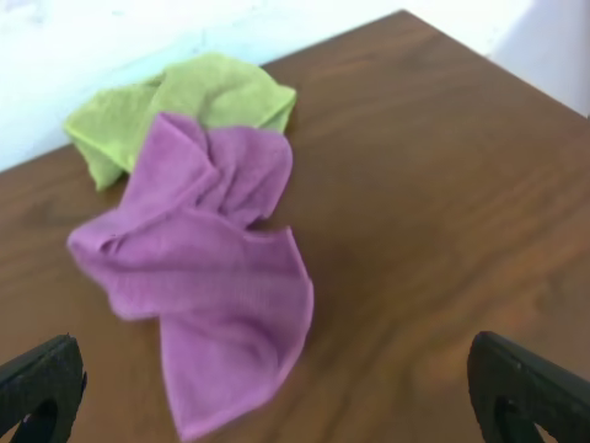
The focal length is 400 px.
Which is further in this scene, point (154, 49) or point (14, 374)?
point (154, 49)

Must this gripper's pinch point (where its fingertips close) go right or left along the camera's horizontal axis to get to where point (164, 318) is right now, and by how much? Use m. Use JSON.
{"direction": "left", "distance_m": 0.078}

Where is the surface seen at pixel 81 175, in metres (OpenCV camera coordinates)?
(-0.195, -0.042, 0.352)

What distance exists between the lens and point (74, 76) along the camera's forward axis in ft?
1.132

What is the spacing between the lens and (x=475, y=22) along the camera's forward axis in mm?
553

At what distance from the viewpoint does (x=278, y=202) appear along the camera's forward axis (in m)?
0.322

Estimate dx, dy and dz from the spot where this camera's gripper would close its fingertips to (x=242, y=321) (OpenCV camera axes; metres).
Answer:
(-0.026, 0.027, 0.149)

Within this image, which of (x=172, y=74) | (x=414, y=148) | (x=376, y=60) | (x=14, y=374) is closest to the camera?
(x=14, y=374)

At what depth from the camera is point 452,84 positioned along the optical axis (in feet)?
1.301

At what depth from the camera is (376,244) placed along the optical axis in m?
0.296

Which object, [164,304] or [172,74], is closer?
[164,304]

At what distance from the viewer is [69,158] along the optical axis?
36.7 centimetres

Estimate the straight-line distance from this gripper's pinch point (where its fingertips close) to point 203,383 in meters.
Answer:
0.160

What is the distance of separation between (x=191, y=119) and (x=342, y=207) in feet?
0.451

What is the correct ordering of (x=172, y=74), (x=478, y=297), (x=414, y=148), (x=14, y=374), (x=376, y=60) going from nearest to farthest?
(x=14, y=374) < (x=478, y=297) < (x=172, y=74) < (x=414, y=148) < (x=376, y=60)

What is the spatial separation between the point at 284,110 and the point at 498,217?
19.7 centimetres

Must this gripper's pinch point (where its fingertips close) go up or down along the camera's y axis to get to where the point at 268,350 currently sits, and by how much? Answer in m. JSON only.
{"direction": "down", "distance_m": 0.043}

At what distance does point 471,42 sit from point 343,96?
11.86 inches

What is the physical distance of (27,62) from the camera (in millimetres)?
319

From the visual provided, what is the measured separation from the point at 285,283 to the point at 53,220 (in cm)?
21.7

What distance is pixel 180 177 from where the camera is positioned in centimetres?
28.2

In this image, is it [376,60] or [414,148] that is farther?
[376,60]

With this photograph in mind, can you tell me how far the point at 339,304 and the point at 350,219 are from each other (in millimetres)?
71

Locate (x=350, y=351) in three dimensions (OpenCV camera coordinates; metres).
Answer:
(0.035, 0.081, 0.252)

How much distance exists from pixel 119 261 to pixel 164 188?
0.191ft

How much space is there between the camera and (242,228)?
0.289m

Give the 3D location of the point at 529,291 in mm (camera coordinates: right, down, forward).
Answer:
(153, 46, 270)
